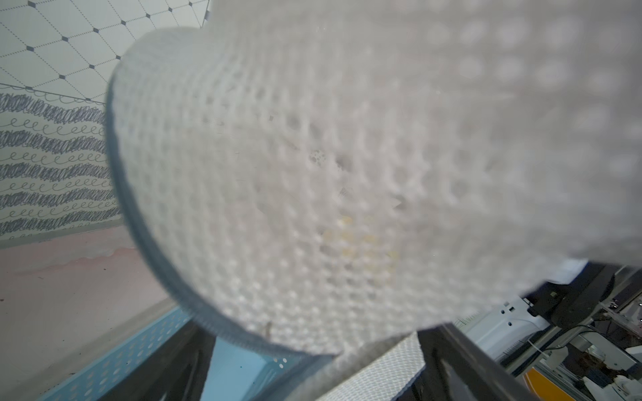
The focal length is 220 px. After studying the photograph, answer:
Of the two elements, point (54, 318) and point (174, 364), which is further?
point (54, 318)

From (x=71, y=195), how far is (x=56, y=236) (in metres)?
0.08

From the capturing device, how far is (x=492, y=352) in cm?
39.9

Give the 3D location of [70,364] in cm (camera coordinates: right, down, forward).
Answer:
(-35.1, 22.6, 32.1)

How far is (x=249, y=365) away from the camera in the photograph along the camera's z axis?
428 millimetres

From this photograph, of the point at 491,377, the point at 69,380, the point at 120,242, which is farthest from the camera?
the point at 120,242

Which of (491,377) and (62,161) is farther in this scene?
(62,161)

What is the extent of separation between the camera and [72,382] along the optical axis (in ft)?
0.83

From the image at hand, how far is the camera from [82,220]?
19.96 inches

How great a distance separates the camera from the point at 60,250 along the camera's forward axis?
0.44 m

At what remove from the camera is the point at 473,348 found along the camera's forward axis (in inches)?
2.82

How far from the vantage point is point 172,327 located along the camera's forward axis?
37.6cm

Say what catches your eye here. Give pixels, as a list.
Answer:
- grey hem (166,277)

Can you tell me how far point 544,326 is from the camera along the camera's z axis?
1.195ft

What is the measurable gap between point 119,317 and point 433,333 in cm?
51.8

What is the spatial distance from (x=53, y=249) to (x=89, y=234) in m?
0.06

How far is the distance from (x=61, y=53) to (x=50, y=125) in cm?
11.7

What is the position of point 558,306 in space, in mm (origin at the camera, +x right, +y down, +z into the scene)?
(369, 159, 344)
